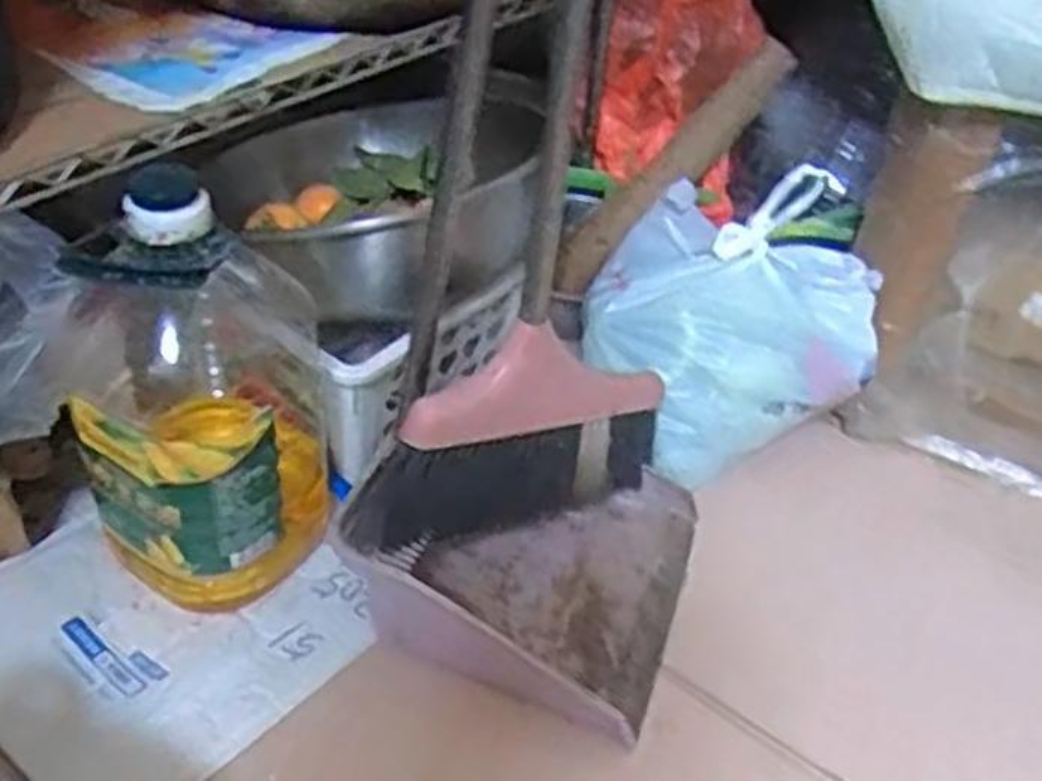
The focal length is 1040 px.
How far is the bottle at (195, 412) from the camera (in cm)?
73.4
